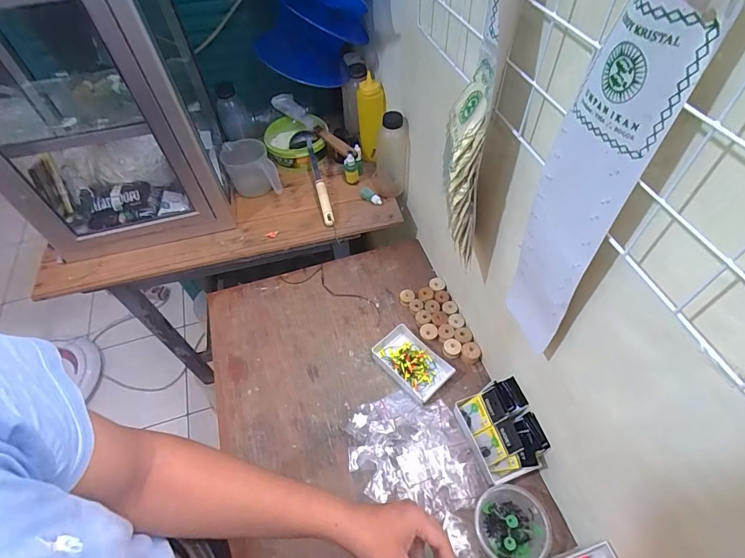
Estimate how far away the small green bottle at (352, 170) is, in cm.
93.3
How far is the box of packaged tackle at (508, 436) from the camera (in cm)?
64.7
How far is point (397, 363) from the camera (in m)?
0.742
